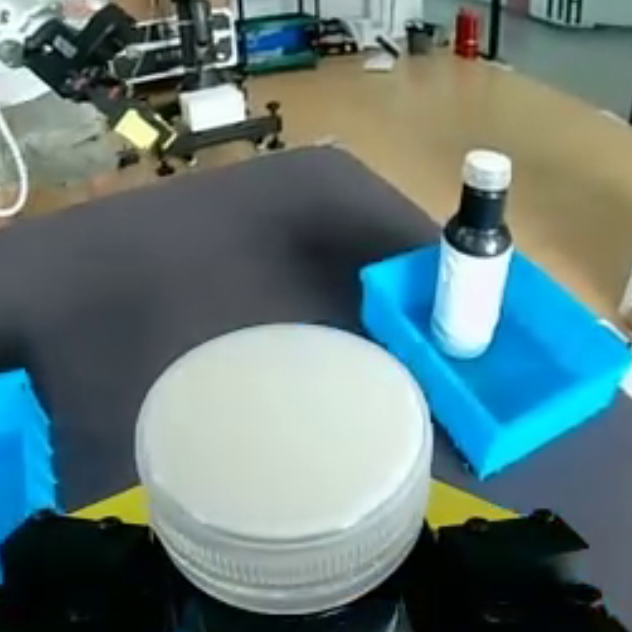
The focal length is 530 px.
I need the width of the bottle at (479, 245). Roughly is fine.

The span of the bottle at (479, 245) from edge to edge is 62 millimeters.

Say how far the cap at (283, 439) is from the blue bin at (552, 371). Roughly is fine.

The vector from the cap at (283, 439) to the blue bin at (552, 371) has a length of 480 millimeters.

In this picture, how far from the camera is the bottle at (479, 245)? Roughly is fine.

The bottle at (479, 245) lies at roughly 432 millimeters from the camera.

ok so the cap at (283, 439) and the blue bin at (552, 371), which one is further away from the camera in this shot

Of the cap at (283, 439) and the blue bin at (552, 371), the more distant from the viewpoint is the blue bin.

